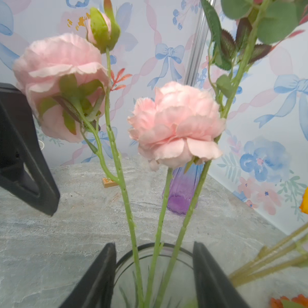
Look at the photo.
Along the approach direction, how far is the pink flowers at pixel (177, 125) past the fingertips, in metres? Digits only.
0.049
The pink flowers at pixel (177, 125) is the target. How far do I shift sideways and vertically to align, in metres? Digits only. Count right and down as positive.
+0.013, -0.052
